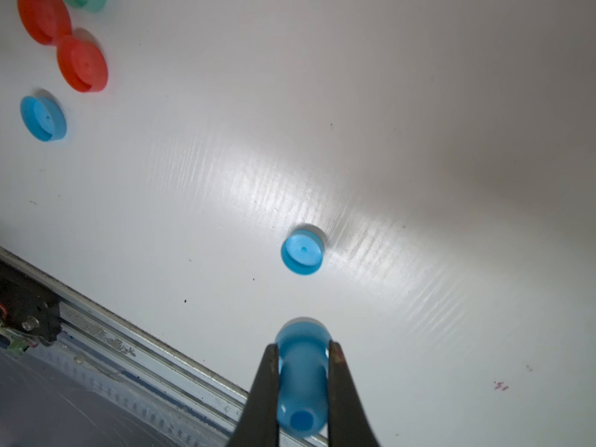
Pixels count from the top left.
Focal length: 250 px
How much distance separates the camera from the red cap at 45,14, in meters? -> 0.138
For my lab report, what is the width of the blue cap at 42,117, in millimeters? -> 27
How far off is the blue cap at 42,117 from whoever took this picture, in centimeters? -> 16.2
